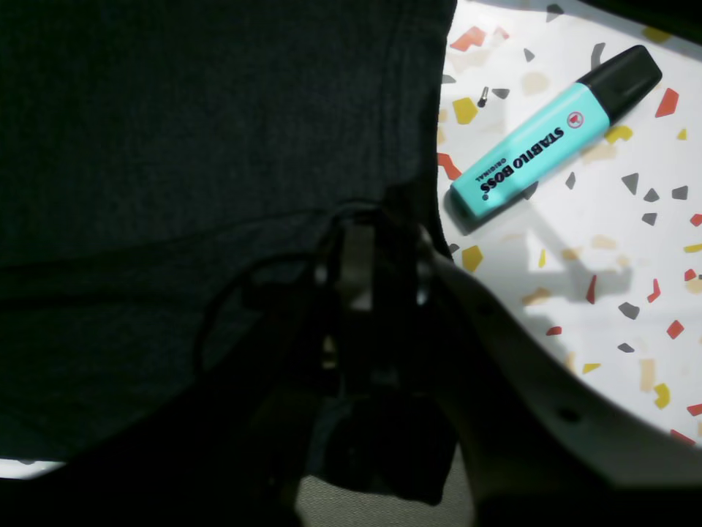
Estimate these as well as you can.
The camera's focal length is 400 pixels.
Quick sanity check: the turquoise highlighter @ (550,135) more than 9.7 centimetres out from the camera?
Yes

